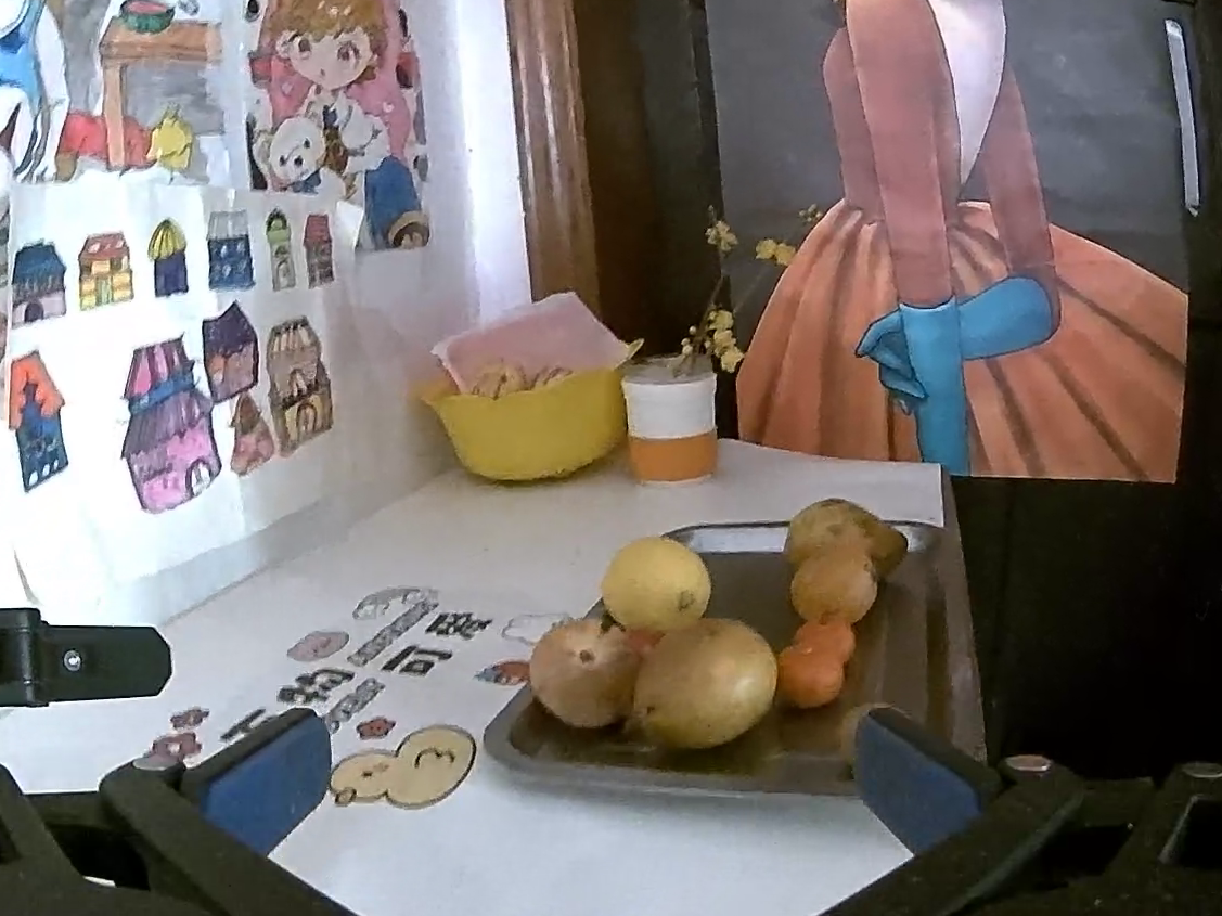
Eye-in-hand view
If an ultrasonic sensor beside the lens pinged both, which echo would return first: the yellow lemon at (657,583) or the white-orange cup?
the yellow lemon

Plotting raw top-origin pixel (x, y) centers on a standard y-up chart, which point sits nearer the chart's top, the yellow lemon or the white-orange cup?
the yellow lemon

